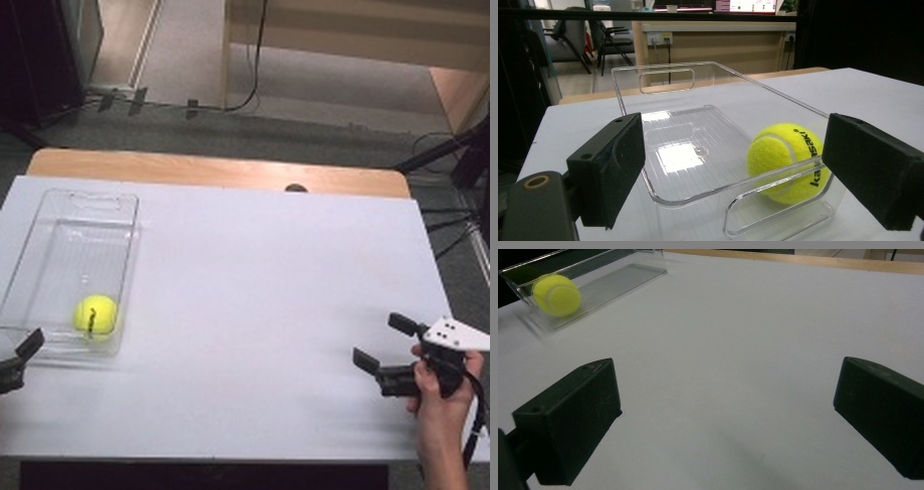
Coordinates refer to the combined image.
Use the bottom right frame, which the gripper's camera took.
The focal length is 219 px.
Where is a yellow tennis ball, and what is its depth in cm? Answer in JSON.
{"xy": [557, 294], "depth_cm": 34.0}
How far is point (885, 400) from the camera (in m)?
0.07
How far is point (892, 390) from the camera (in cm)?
6.6
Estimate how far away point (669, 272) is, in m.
0.47
